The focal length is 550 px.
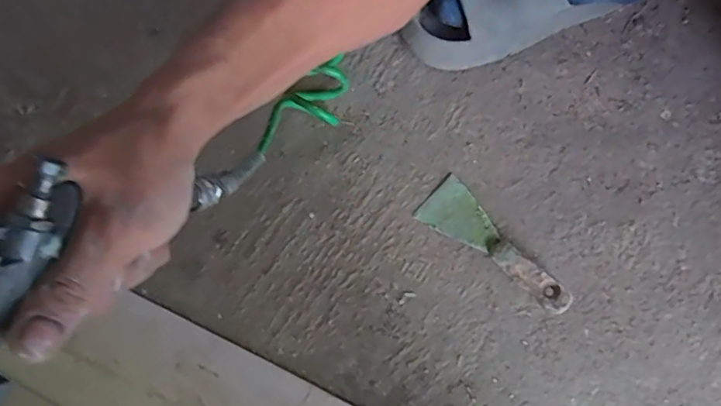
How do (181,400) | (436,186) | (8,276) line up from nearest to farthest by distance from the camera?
(8,276)
(181,400)
(436,186)

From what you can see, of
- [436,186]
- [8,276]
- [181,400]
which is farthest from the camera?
[436,186]

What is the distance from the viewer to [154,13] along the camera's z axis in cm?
58.3

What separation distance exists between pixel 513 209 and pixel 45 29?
20.57 inches

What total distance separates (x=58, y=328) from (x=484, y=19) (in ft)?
1.53

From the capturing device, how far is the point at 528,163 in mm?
560

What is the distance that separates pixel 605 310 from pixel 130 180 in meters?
0.45

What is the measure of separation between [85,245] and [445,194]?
14.40 inches

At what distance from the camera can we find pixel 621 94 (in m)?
0.59

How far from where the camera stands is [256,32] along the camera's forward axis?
0.32 m

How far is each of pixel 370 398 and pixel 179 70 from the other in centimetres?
34.0

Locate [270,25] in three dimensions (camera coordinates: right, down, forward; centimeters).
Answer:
(-5.4, -10.7, 33.0)

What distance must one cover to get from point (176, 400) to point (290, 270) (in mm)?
154

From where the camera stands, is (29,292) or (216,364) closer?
(29,292)

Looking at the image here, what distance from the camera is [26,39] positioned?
0.57m

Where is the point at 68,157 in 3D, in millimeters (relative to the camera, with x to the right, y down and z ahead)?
(-132, -21, 247)

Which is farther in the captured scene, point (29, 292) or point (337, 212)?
point (337, 212)

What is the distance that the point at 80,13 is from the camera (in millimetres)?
583

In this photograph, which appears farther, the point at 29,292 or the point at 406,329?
the point at 406,329

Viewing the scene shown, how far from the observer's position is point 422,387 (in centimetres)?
50.4

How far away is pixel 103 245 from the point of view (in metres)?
0.24

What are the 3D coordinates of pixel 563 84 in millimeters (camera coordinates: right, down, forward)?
(220, -129, 592)

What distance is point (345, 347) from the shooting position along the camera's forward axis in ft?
1.68
